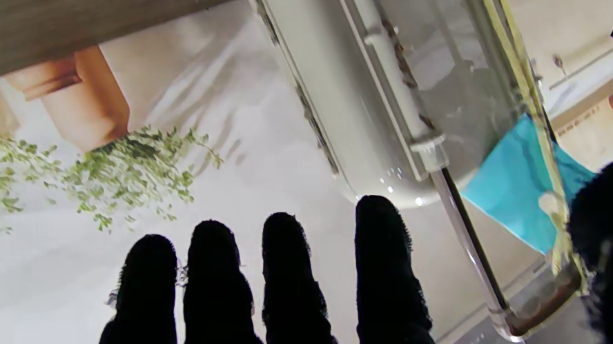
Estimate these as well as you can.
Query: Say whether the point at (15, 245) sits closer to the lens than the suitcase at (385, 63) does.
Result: No.
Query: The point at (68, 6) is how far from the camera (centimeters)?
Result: 33.0
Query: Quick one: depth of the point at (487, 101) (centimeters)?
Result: 29.9
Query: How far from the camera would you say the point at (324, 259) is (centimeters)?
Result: 51.5
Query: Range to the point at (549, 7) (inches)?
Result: 24.7
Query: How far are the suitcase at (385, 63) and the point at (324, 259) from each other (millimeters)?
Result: 320
